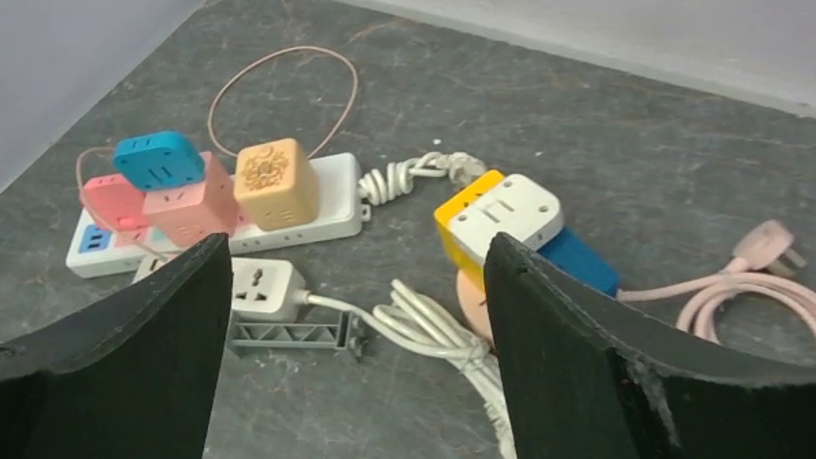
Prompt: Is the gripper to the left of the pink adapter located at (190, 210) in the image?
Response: No.

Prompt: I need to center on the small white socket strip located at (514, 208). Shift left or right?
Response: Right.

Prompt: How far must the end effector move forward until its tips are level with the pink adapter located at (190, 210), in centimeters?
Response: About 21.6 centimeters.

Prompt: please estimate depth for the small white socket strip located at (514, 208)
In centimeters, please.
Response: About 38.7 centimeters.

